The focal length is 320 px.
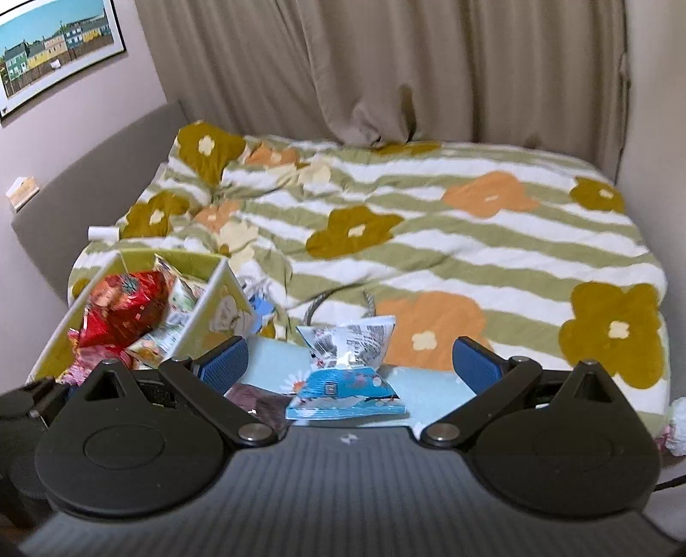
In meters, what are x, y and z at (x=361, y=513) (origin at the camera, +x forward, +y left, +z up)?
(0.038, -0.002, -0.038)

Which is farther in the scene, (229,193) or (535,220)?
(229,193)

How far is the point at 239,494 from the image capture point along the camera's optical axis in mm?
39

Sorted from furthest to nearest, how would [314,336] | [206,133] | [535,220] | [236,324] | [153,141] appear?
[153,141] → [206,133] → [535,220] → [236,324] → [314,336]

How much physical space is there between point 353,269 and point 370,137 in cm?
70.4

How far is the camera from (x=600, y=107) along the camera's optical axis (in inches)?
32.92

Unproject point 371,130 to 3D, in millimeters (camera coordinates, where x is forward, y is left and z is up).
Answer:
(1213, -98, 550)

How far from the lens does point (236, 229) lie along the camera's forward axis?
3.130ft

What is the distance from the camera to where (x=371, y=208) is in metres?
0.910

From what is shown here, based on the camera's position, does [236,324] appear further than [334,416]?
Yes

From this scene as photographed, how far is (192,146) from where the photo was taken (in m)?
1.125

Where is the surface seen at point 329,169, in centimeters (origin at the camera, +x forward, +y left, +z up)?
(108.1, 6.4, 33.9)

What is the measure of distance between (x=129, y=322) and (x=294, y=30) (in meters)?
1.247

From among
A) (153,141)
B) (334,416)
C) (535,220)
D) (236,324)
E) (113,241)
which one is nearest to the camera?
(334,416)

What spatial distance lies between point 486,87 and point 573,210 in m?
0.625

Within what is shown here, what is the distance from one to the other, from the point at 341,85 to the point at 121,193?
1068 mm

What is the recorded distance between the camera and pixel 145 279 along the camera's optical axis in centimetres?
34.7

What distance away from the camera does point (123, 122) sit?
118.9cm

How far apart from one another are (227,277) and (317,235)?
0.537m

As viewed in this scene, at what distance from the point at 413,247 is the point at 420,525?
28.74 inches

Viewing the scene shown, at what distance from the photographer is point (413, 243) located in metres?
0.754

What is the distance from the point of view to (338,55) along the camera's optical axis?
103.9 centimetres

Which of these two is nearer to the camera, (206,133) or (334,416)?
(334,416)
